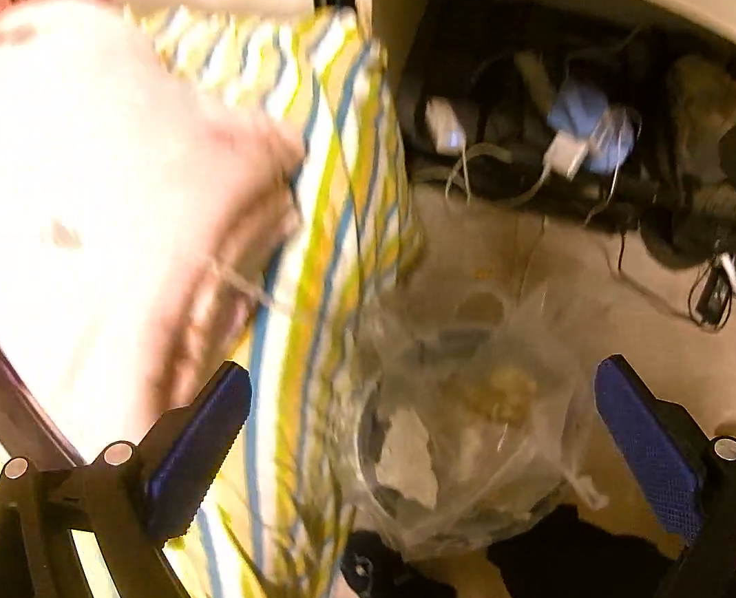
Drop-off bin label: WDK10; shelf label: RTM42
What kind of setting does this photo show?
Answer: Indoors, beside a bed
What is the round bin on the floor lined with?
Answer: The bin is lined with a clear plastic bag.
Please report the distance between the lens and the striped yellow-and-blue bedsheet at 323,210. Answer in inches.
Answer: 14.3 inches
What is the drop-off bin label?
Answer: WDK10
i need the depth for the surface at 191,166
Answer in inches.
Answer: 9.1 inches
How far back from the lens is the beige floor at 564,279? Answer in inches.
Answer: 30.1 inches
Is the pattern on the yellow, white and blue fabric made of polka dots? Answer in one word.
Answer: Stripes
